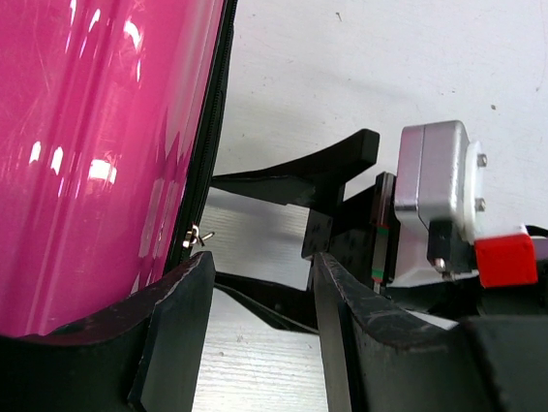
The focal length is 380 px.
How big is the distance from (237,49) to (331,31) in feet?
0.33

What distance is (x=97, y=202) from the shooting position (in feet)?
0.35

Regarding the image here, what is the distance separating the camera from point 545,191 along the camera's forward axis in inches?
17.26

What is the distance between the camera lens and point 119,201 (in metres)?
0.11

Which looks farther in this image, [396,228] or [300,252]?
[300,252]

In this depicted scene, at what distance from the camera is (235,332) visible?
1.071 feet

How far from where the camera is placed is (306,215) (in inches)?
14.01

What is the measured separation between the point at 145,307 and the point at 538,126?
0.51m

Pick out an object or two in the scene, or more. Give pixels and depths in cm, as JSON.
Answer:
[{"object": "pink shell", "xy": [90, 145], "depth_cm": 10.4}]

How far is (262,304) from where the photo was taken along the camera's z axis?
0.21 metres

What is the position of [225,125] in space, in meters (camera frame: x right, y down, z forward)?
(-0.044, -0.072, 0.344)

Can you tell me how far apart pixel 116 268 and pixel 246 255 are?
227 millimetres

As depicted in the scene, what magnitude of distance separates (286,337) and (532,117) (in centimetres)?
38.4

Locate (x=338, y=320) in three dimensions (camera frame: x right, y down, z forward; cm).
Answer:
(1.5, 2.7, 8.8)

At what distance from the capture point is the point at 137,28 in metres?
0.11

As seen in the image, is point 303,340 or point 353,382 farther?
point 303,340

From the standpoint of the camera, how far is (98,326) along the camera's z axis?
2.98 inches

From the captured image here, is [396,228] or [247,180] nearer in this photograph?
[396,228]
